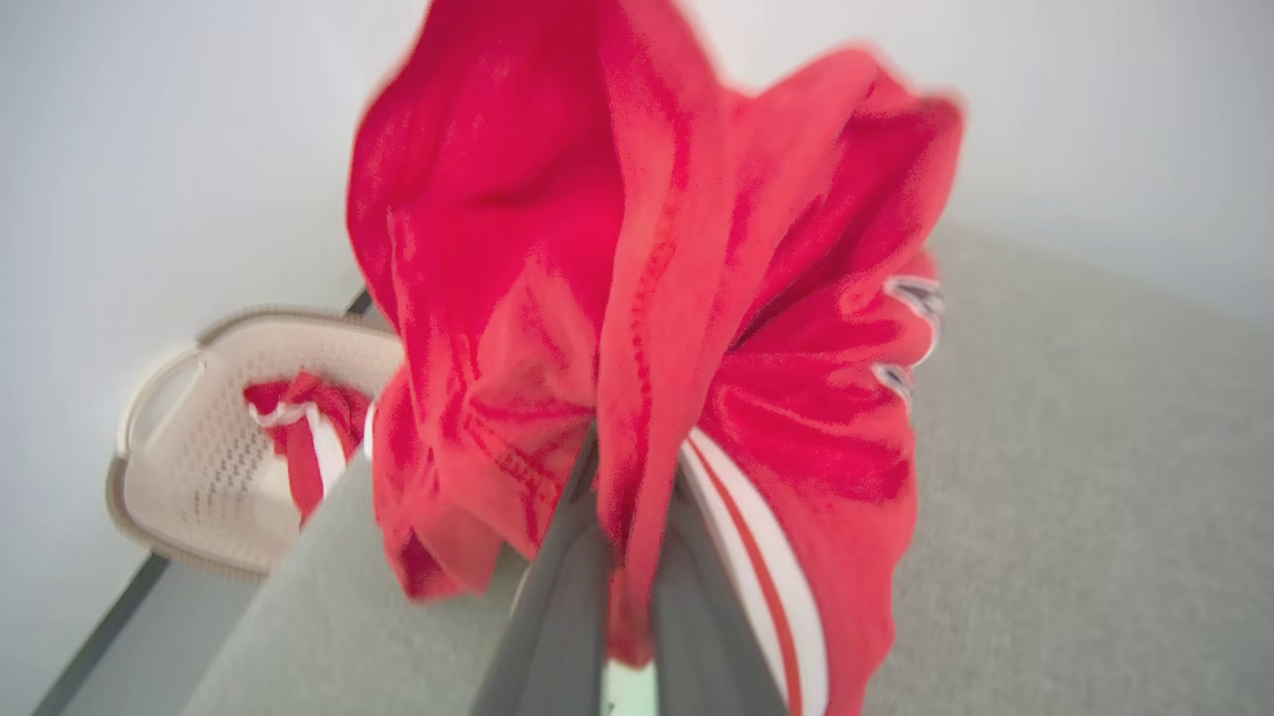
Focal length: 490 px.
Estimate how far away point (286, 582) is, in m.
0.206
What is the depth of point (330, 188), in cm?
55.5
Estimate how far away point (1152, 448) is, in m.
0.193
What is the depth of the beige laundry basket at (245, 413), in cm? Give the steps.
True span ≈ 24.4 cm
Edge pixels: (163, 555), (307, 308)
Span in the image = √((307 - 163)² + (555 - 308)²) = 286 px
Depth = focal length · true span / span in the image = 490 · 24.4 / 286 = 41.8 cm
